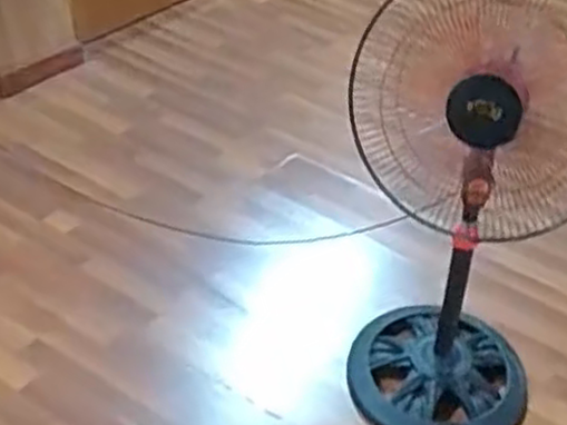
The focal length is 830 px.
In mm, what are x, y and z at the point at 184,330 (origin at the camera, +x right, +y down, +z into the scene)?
(-215, 260, 1862)

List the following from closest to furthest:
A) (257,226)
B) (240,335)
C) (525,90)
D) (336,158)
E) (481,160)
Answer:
(525,90)
(481,160)
(240,335)
(257,226)
(336,158)

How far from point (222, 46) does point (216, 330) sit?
123.1cm

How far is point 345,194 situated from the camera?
84.18 inches

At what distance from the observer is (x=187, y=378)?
1770 mm

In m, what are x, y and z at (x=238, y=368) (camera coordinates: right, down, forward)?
(-0.094, 0.336, 1.806)

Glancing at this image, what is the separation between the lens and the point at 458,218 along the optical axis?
145.8cm

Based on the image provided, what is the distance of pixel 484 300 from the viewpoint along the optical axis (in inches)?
72.04

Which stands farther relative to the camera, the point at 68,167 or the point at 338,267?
the point at 68,167

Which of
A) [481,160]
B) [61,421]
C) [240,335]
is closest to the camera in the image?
[481,160]

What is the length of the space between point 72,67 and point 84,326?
98.7 centimetres

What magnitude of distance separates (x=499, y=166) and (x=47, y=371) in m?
1.012

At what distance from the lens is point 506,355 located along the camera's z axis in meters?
1.770

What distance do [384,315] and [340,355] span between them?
0.133 meters

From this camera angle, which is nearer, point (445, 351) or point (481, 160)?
point (481, 160)

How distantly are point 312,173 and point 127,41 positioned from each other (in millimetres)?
847

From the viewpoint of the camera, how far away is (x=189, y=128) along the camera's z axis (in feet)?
8.013

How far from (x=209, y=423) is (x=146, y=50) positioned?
1412 millimetres

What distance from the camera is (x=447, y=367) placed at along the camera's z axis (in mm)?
1708

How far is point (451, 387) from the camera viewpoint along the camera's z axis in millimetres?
1692

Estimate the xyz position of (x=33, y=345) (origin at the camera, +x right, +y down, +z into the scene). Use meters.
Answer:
(-0.514, 0.276, 1.795)

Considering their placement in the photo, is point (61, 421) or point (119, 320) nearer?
point (61, 421)

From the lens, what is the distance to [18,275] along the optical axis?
1894mm
